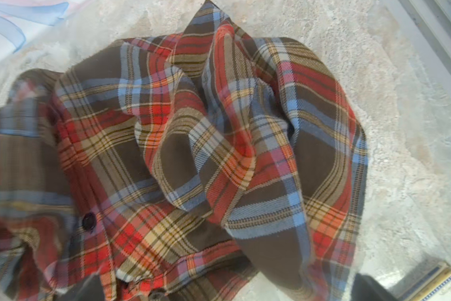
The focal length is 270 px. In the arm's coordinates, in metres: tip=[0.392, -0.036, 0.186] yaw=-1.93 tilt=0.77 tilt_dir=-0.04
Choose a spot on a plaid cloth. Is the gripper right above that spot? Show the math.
Plaid cloth: at (169, 168)
Going straight down, the gripper lands at: (262, 254)
Gap right in the picture ≈ -0.072 m
Gap up in the picture ≈ 0.056 m
Picture right, in the arm's axes = (cos(yaw), sin(yaw)) = (cos(-1.93), sin(-1.93)) = (-0.352, -0.936)
Picture up, in the arm's axes = (-sin(yaw), cos(yaw)) = (0.936, -0.352)
Move = gap right × picture right + gap up × picture up = -0.072 × (-0.352, -0.936) + 0.056 × (0.936, -0.352) = (0.078, 0.048) m
Goal = tip + move = (0.392, -0.036) + (0.078, 0.048) = (0.470, 0.012) m
Distance to move = √(0.078² + 0.048²) = 0.092 m
Lined up (within 0.02 m)? 0.092 ≥ 0.02, so no
